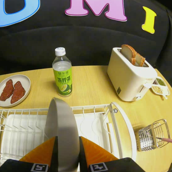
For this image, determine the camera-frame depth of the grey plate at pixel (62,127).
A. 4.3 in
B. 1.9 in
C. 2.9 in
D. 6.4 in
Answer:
A
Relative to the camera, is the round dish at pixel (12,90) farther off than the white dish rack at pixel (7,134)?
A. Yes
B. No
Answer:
A
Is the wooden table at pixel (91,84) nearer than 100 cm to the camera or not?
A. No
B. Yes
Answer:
B
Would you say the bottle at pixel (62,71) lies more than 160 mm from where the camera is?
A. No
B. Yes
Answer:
B
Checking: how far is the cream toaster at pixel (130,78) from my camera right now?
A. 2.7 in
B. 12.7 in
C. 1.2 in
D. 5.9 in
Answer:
B
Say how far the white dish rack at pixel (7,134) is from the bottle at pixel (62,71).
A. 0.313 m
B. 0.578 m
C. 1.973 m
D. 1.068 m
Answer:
A
